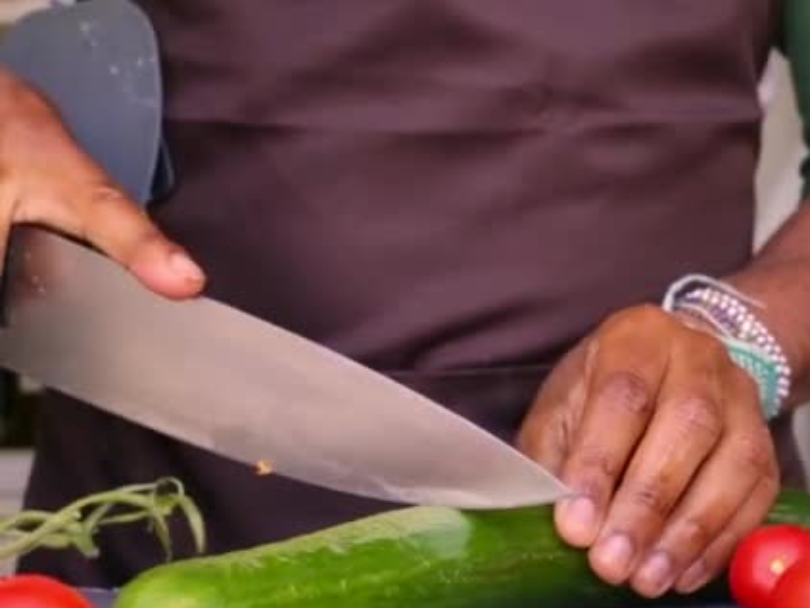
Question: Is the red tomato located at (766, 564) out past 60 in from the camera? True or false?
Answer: false

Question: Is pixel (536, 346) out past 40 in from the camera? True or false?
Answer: true

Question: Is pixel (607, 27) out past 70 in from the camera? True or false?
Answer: false

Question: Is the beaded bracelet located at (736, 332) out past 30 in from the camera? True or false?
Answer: true

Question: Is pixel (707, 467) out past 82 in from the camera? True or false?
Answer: false

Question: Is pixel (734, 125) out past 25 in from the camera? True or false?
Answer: true

